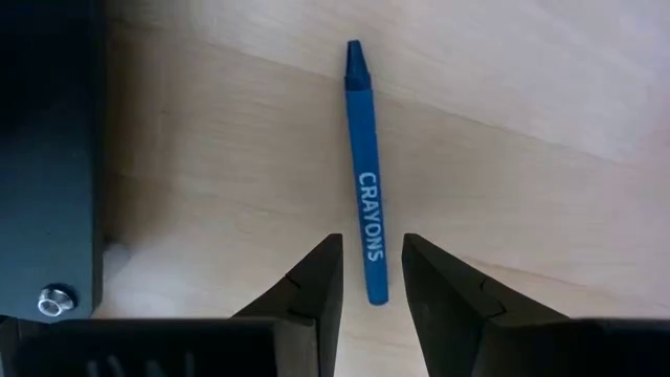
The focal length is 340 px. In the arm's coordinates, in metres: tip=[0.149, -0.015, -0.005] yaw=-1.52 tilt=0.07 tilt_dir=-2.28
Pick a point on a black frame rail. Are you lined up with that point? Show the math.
Black frame rail: pixel (47, 157)
Spot straight below the gripper: (368, 245)
Offset right in the image ~ -0.081 m
Offset up in the image ~ 0.036 m
Image right, in the arm's axes = (cos(yaw), sin(yaw)) = (cos(-1.52), sin(-1.52)) = (0.051, -0.999)
Image up, in the arm's axes = (-sin(yaw), cos(yaw)) = (0.999, 0.051)
Move = offset right * image right + offset up * image up = -0.081 * (0.051, -0.999) + 0.036 * (0.999, 0.051) = (0.032, 0.083) m
Target = tip + move = (0.149, -0.015) + (0.032, 0.083) = (0.181, 0.068) m
Length of the move = sqrt(0.032**2 + 0.083**2) = 0.089 m
Lined up (within 0.02 m)? 0.089 >= 0.02, so no
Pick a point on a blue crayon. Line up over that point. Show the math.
Blue crayon: pixel (365, 179)
Spot straight below the gripper: (368, 245)
Offset right in the image ~ -0.001 m
Offset up in the image ~ 0.023 m
Image right, in the arm's axes = (cos(yaw), sin(yaw)) = (cos(-1.52), sin(-1.52)) = (0.051, -0.999)
Image up, in the arm's axes = (-sin(yaw), cos(yaw)) = (0.999, 0.051)
Move = offset right * image right + offset up * image up = -0.001 * (0.051, -0.999) + 0.023 * (0.999, 0.051) = (0.023, 0.002) m
Target = tip + move = (0.149, -0.015) + (0.023, 0.002) = (0.172, -0.013) m
Length of the move = sqrt(0.023**2 + 0.002**2) = 0.023 m
Lined up before the move (within 0.02 m)? 0.023 >= 0.02, so no
